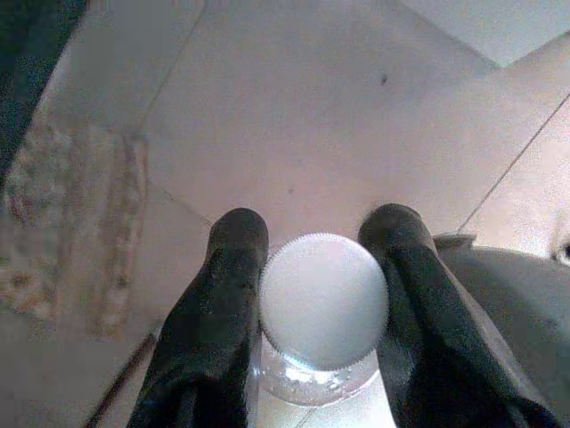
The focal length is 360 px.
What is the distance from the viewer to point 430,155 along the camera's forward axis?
61.6 centimetres

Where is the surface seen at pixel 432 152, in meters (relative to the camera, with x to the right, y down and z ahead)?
(0.245, -0.102, 0.615)

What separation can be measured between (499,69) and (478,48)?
49mm

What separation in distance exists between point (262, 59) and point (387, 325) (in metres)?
0.634

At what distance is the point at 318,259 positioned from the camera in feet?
0.253

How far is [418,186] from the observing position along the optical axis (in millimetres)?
625

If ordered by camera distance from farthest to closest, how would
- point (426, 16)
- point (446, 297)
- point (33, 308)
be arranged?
1. point (33, 308)
2. point (426, 16)
3. point (446, 297)

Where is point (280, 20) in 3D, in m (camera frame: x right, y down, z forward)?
(-0.012, -0.329, 0.621)

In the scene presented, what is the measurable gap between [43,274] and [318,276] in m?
0.861

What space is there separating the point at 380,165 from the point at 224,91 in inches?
12.02

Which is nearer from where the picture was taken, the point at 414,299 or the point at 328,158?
the point at 414,299

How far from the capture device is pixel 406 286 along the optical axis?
7.0cm

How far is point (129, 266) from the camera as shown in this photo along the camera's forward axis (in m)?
0.723

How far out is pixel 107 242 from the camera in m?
0.718

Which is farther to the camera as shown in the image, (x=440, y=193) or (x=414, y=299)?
(x=440, y=193)

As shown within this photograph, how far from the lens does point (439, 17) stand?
22.28 inches

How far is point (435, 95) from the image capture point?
0.604 m
